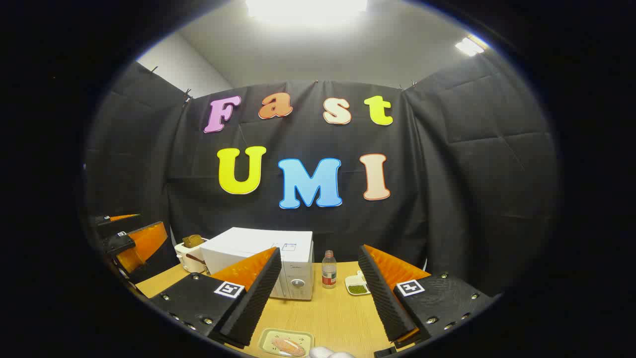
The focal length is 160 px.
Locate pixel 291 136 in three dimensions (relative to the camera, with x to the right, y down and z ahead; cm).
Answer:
(-19.2, -36.7, 106.2)

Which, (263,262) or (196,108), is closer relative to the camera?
(263,262)

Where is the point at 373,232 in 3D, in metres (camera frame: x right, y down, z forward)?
(0.367, 0.382, 0.994)

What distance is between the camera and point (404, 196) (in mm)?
998

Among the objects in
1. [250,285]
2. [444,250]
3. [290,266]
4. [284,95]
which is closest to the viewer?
[250,285]

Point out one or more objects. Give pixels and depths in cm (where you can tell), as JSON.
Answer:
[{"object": "table", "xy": [333, 313]}, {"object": "microwave", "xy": [302, 268], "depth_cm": 47.4}]

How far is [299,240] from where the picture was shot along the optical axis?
2.206 ft

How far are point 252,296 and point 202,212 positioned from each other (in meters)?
0.99

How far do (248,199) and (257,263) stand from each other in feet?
2.92

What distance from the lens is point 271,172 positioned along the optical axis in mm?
995

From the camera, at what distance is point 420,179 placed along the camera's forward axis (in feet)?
3.25

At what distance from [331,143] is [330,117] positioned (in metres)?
0.26

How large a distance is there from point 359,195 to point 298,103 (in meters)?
0.90

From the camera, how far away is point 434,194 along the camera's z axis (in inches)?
33.84

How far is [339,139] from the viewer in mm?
1088

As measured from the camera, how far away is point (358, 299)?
0.52 meters

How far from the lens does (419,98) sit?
3.382 ft

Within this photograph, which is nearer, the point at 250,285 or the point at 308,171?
the point at 250,285
